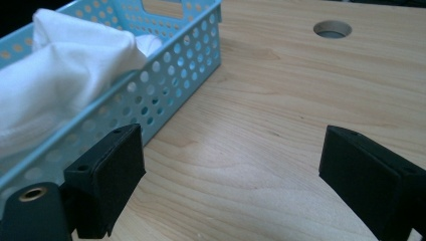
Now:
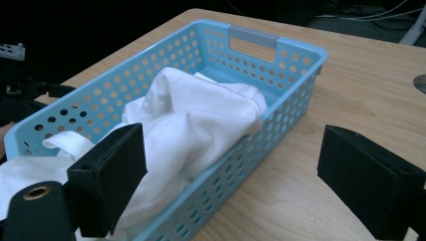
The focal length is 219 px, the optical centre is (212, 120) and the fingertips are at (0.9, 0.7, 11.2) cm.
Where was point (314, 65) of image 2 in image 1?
[211, 7]
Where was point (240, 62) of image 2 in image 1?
[157, 24]
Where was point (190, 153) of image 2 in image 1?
[58, 83]
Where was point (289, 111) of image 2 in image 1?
[194, 57]
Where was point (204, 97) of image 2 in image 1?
[80, 34]
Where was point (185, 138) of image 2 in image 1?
[48, 66]
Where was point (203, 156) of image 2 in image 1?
[82, 91]
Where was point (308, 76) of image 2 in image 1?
[204, 16]
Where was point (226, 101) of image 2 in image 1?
[103, 37]
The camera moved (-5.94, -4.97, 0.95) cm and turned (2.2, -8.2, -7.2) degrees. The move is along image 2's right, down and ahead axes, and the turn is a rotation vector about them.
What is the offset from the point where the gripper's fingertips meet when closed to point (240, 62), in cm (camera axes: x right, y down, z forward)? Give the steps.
In image 1: (157, 24)
Lens distortion: small
Corrected for the turn = (157, 24) rotated by (-2.2, 8.2, 7.2) degrees = (201, 32)
Shift in x = 201 - 240 = -39 px
Pixels from centre = 201 - 212 = -11 px
Depth = (focal length · move right - pixels from centre · move ahead) / shift = (219 · (-5.94) - (-11) · 0.95) / (-39) = (-1300.86 - (-10.45)) / (-39) = -1290.41 / (-39) = 33.1 cm
Right of the camera = (x - centre x) · depth / focal length = (240 - 212) · 33.1 / 219 = 4.2 cm
Down from the camera = (y - centre y) · depth / focal length = (62 - 120) · 33.1 / 219 = -8.8 cm
From the fingertips = (right, down, depth) - fingertips = (4.2, -8.8, 33.1) - (0.9, 0.7, 11.2) = (3.3, -9.5, 21.9) cm
If I closed now, would that point be between the fingertips? no
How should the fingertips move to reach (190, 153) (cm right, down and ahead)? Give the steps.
In image 1: (58, 83)
Lens distortion: small
Corrected for the turn = (58, 83) rotated by (-2.2, 8.2, 7.2) degrees = (106, 79)
Shift in x = 106 - 190 = -84 px
Pixels from centre = 106 - 212 = -106 px
Depth = (focal length · move right - pixels from centre · move ahead) / shift = (219 · (-5.94) - (-106) · 0.95) / (-84) = (-1300.86 - (-100.7)) / (-84) = -1200.16 / (-84) = 14.3 cm
Right of the camera = (x - centre x) · depth / focal length = (190 - 212) · 14.3 / 219 = -1.4 cm
Down from the camera = (y - centre y) · depth / focal length = (153 - 120) · 14.3 / 219 = 2.2 cm
From the fingertips = (right, down, depth) - fingertips = (-1.4, 2.2, 14.3) - (0.9, 0.7, 11.2) = (-2.3, 1.5, 3.1) cm
If I closed now, would that point be between the fingertips? no
